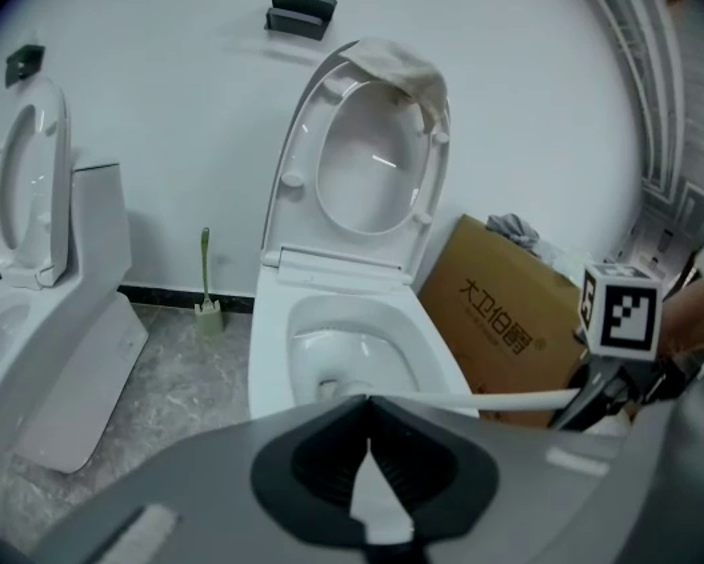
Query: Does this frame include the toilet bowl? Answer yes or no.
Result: yes
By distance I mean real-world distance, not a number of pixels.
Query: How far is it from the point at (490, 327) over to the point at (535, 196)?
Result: That's roughly 78.3 cm.
